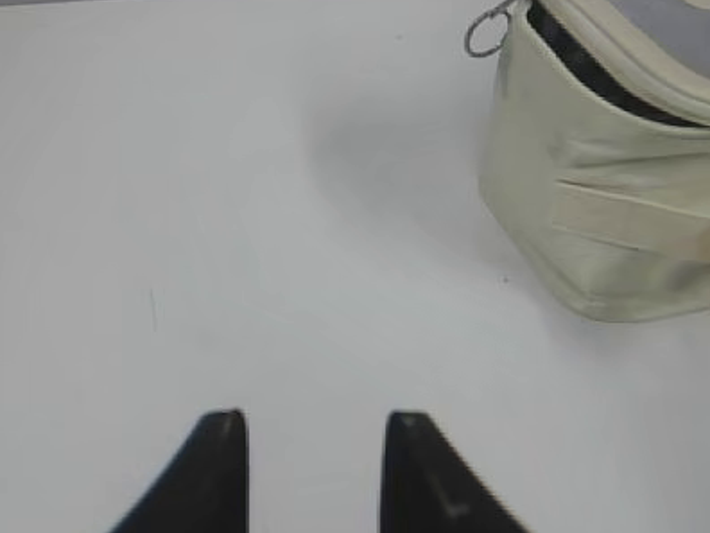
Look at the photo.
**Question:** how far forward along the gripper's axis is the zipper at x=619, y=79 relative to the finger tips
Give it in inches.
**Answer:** Approx. 10.7 in

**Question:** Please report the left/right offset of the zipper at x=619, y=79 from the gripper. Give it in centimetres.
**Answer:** Right by 13.2 cm

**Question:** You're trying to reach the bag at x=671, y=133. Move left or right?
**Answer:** Right

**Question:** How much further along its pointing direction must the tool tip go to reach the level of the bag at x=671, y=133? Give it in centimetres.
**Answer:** Approx. 25.2 cm

